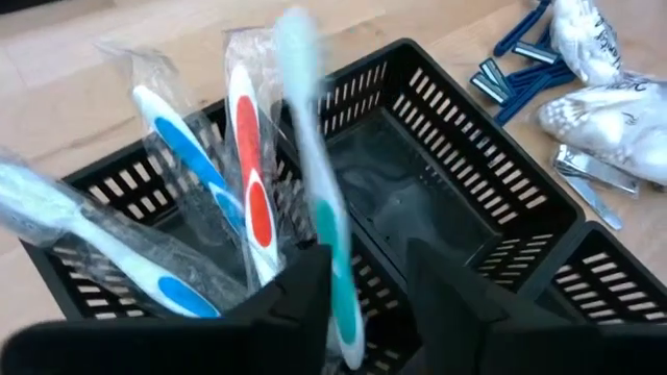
Question: Next, the distance between the green toothbrush at (318,198) and the black tray at (500,198). Measure in cm.
Answer: 13.3

Question: Is the black tray at (500,198) more remote from the camera than the green toothbrush at (318,198)?
Answer: yes

Question: In terms of distance to the camera, which is greater: the surface at (434,341) or the surface at (636,286)?
Answer: surface at (636,286)

